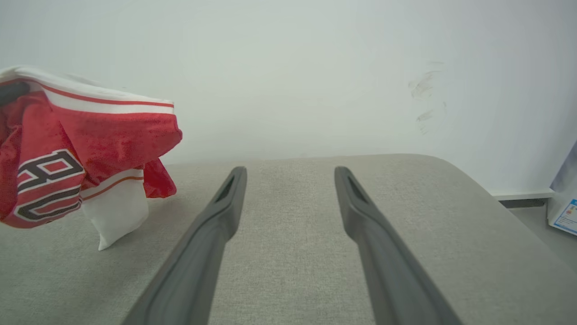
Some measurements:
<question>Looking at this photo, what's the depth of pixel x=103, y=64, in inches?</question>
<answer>roughly 23.7 inches</answer>
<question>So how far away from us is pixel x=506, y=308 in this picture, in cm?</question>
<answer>roughly 20.7 centimeters</answer>
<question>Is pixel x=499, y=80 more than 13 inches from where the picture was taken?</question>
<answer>yes</answer>
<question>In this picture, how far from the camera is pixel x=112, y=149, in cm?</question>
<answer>roughly 20.0 centimeters</answer>
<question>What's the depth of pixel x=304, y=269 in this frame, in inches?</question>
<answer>roughly 10.1 inches</answer>
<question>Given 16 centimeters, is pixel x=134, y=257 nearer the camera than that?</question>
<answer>no</answer>
